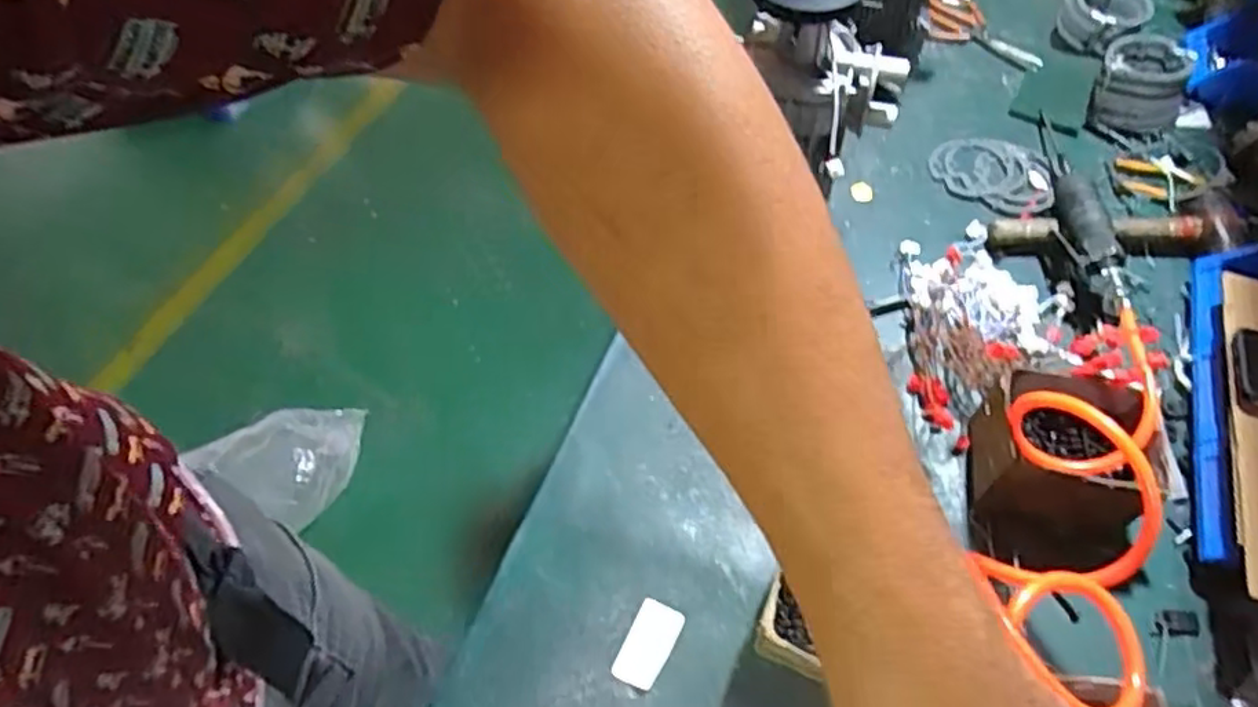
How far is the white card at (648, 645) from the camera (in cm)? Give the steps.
Opposite edges: (667, 605), (628, 687)
Actual span ≈ 7.3 cm
Span in pixels = √((667 - 628)² + (687 - 605)²) = 91 px
Focal length ≈ 780 px
Depth = focal length · actual span / span in pixels = 780 · 7.3 / 91 = 62.6 cm
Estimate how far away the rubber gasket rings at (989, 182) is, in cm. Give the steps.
Opposite edges: (929, 175), (1049, 175)
Actual span ≈ 14.4 cm
Span in pixels = 1049 - 929 = 120 px
Depth = focal length · actual span / span in pixels = 780 · 14.4 / 120 = 93.6 cm
